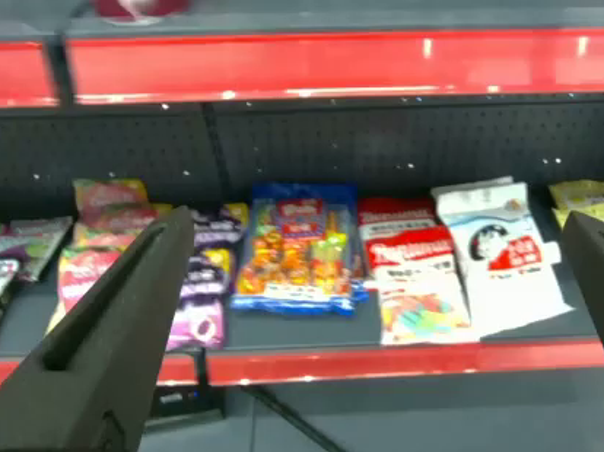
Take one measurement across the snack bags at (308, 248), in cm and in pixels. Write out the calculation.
Actual size ~ 16.0 cm
Edge pixels: (244, 247), (358, 250)
Apparent size = sqrt((358 - 244)**2 + (250 - 247)**2) = 114 px
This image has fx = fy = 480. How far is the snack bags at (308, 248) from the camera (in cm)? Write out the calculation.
Distance from the camera = focal length * actual size / apparent size = 480 * 16.0 / 114 = 67.4 cm
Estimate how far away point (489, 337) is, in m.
0.615
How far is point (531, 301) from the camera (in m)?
0.628
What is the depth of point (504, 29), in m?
0.305
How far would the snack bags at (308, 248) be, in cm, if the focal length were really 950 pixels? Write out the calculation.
Distance from the camera = focal length * actual size / apparent size = 950 * 16.0 / 114 = 133.3 cm
